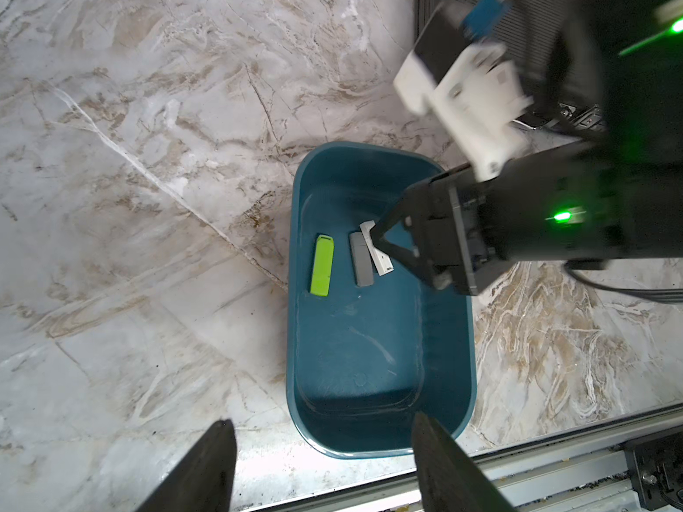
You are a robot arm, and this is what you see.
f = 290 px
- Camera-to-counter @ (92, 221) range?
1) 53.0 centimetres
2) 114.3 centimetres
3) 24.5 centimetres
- 3
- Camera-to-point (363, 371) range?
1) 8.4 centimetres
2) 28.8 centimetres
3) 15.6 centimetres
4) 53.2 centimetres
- 2
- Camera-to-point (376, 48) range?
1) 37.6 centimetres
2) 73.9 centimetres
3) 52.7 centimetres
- 1
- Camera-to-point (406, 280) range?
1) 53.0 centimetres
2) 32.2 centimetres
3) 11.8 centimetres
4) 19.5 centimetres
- 2
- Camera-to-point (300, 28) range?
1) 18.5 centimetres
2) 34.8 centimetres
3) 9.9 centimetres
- 2
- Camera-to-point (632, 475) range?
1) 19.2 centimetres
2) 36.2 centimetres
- 2
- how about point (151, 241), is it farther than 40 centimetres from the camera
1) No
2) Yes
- 1
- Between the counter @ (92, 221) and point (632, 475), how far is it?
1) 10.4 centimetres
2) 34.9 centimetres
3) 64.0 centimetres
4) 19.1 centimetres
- 3
